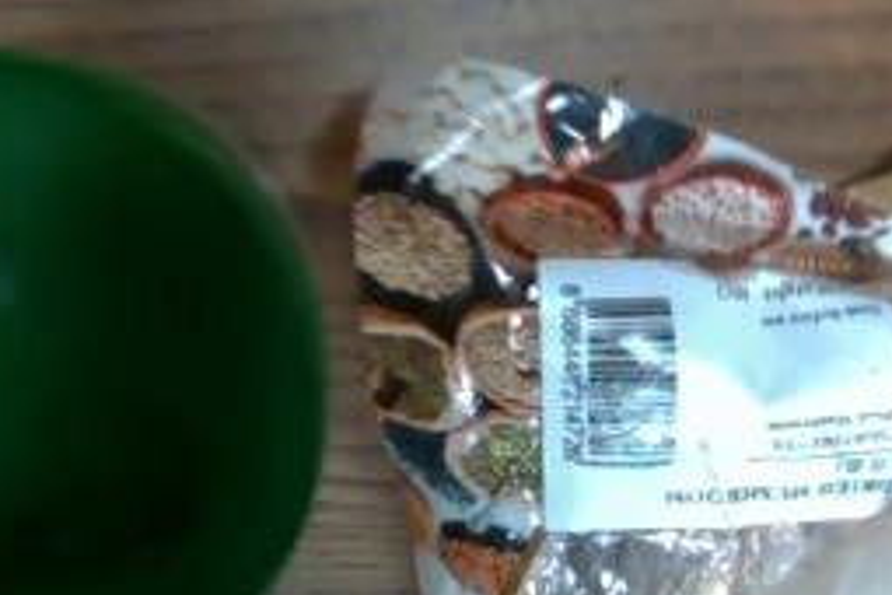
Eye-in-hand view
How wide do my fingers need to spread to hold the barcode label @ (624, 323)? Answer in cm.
That'd be about 1.2 centimeters.
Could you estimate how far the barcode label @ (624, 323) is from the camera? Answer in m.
Approximately 0.147 meters.
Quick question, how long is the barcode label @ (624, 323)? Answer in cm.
It comes to about 2.2 centimeters.
